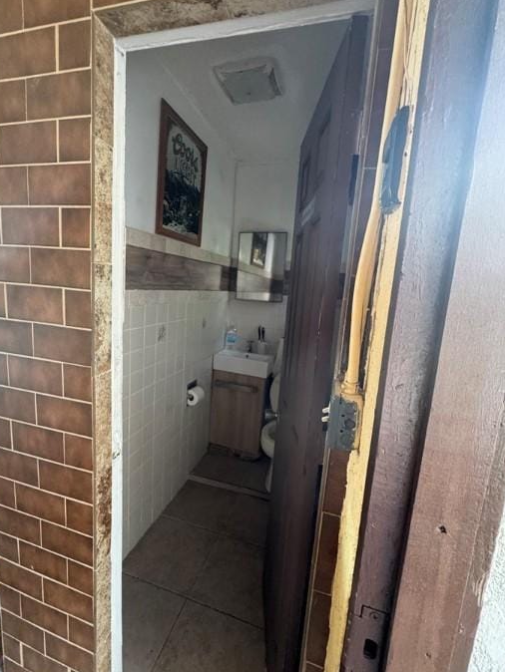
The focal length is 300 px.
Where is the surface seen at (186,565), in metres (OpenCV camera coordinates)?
(-0.34, 1.16, 1.51)

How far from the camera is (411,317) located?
0.96 feet

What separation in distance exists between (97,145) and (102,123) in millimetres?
57

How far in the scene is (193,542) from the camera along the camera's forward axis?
164cm

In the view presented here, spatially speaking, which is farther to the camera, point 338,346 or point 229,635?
point 229,635

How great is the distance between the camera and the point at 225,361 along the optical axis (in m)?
2.38

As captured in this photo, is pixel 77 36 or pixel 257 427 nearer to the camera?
pixel 77 36

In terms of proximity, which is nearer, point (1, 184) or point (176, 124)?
point (1, 184)

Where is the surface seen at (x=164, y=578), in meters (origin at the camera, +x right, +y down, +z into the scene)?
(-0.43, 1.17, 1.44)

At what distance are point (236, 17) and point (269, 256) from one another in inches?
76.1

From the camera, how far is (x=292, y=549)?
0.89 m

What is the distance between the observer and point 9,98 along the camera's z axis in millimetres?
707

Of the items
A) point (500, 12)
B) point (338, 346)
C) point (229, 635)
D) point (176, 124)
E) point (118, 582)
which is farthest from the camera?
point (176, 124)

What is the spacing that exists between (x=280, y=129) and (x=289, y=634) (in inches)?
94.4

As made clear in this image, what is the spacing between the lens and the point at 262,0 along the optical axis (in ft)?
1.92

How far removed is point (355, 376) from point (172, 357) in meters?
1.41

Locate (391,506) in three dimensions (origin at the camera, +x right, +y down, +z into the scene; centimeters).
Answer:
(15, 18, 32)

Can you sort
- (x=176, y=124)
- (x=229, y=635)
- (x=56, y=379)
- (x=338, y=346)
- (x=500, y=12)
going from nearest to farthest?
(x=500, y=12)
(x=338, y=346)
(x=56, y=379)
(x=229, y=635)
(x=176, y=124)

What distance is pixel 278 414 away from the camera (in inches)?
54.9

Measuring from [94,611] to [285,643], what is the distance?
572 mm

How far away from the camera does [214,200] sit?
2.09 m

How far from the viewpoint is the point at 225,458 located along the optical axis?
244cm

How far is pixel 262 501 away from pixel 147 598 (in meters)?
0.86
